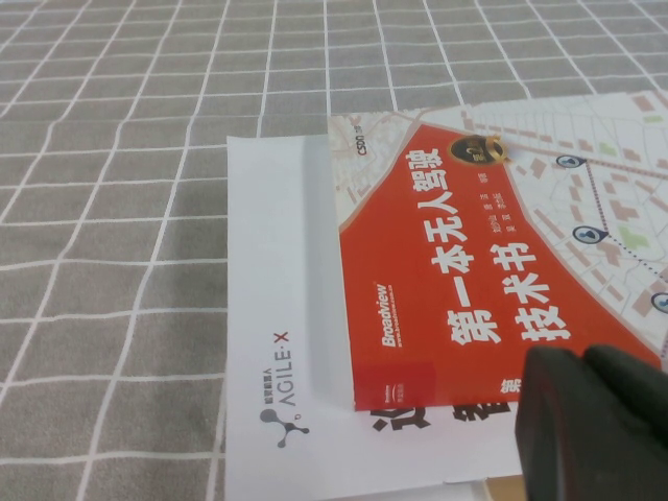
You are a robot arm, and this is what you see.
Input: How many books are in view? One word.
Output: One
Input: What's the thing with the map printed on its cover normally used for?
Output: Reading and learning
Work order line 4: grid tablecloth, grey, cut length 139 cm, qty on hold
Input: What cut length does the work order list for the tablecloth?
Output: 139 cm
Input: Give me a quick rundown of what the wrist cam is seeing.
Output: A book with a red and map-patterned cover lies on top of a white printed sheet or folder, on a grey cloth with a white grid pattern. A dark, blurry gripper part pokes in at the bottom right, with a bit of something tan next to it.
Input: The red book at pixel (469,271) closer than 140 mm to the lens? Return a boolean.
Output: false
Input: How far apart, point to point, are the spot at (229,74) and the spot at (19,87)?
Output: 168 mm
